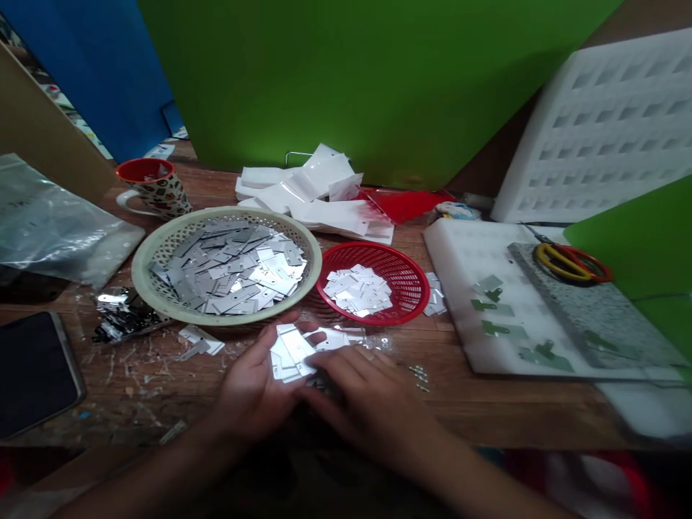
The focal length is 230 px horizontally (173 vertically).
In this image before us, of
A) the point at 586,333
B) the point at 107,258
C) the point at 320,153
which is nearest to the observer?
the point at 107,258

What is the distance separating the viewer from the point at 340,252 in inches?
14.88

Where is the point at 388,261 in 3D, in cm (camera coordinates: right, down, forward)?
(6.9, 0.3, 40.3)

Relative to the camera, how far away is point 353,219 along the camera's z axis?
0.431m

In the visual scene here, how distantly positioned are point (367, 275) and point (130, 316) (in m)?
0.352

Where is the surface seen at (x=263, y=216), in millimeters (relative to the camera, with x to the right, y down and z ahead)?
(-131, -91, 343)

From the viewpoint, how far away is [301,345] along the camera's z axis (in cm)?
25.6

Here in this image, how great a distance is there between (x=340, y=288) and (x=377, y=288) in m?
0.061

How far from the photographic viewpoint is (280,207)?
1.374 ft

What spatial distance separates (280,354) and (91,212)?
38.3cm

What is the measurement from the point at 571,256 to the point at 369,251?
1.092ft

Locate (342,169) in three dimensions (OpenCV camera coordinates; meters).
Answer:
(-0.009, -0.250, 0.481)

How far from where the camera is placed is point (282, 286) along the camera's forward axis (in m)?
0.299

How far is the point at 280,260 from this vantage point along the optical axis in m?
0.319

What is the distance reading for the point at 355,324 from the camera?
0.358m

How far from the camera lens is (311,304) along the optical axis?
354 millimetres

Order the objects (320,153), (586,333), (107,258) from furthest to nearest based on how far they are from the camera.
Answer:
(320,153) → (586,333) → (107,258)

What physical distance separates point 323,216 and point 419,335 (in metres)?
0.306

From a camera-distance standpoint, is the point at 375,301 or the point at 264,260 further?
the point at 375,301

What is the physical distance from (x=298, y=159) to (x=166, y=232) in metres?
0.357

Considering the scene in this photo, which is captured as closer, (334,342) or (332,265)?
(334,342)

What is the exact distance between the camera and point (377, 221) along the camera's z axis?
0.453m

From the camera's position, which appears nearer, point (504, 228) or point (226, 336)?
point (226, 336)
